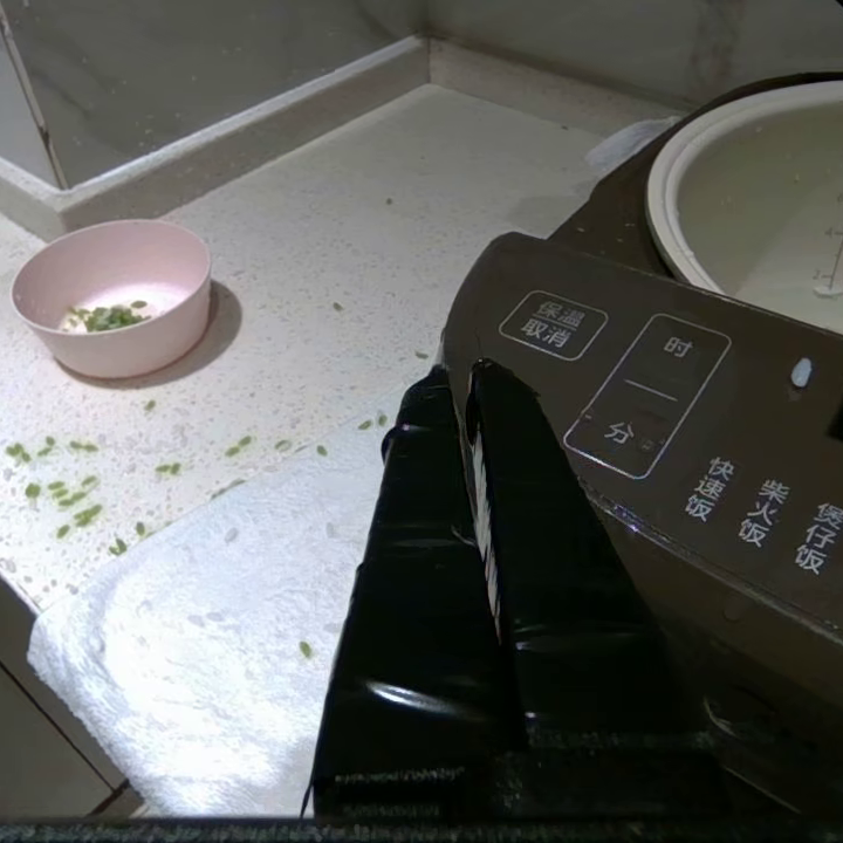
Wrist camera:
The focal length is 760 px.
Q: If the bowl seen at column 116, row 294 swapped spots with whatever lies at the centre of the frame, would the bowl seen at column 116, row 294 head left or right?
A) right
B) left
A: A
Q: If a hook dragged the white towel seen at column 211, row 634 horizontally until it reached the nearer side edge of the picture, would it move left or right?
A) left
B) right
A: A
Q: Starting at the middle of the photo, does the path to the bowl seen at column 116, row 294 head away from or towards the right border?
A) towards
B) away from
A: B
